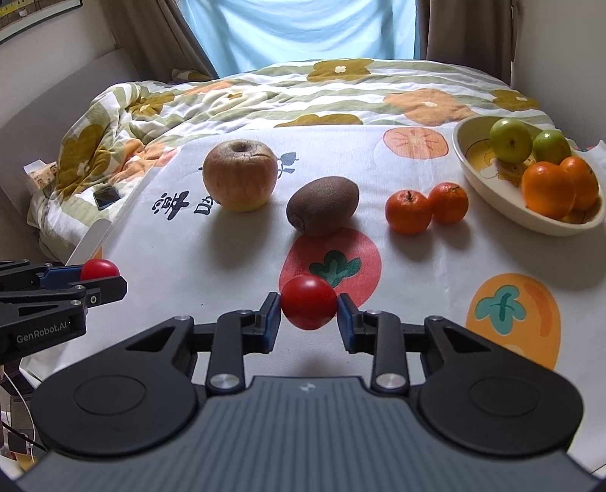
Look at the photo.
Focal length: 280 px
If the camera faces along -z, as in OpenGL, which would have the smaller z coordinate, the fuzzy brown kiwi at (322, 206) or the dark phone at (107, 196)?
the dark phone
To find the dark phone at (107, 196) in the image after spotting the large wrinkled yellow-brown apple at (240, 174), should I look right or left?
left
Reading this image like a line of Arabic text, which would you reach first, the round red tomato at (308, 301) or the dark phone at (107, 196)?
the round red tomato
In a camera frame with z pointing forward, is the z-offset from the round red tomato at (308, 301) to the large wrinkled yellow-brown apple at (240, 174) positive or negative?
positive
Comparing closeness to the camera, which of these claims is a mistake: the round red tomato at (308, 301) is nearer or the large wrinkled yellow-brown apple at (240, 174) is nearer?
the large wrinkled yellow-brown apple is nearer
